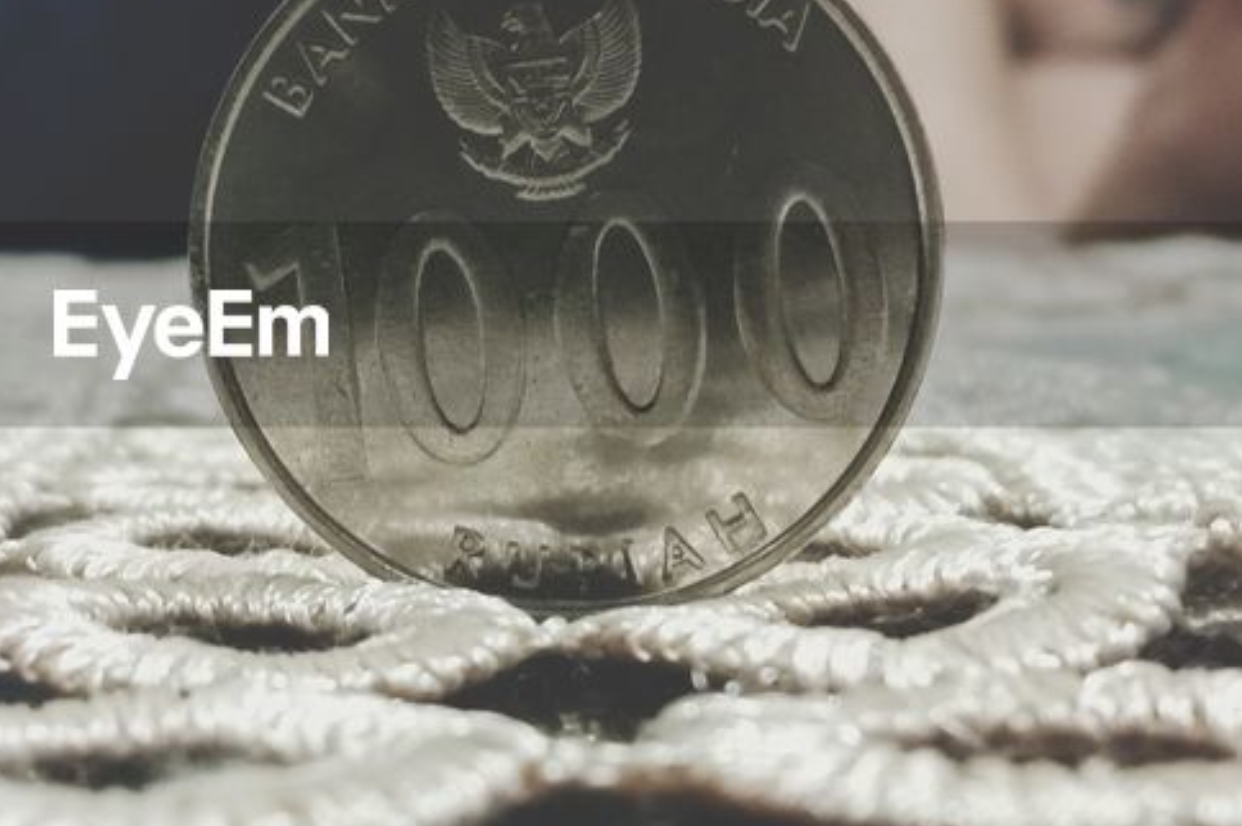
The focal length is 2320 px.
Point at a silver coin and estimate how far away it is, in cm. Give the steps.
Pixel: (568, 244)
Edge pixels: (227, 109), (914, 383)
Size in the image = √((914 − 227)² + (383 − 109)²) = 740 px
Real size ≈ 2.4 cm
Distance = focal length × real size / size in the image = 2320 × 2.4 / 740 = 7.5 cm
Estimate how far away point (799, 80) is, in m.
0.074
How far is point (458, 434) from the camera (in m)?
0.076
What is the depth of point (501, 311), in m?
0.076
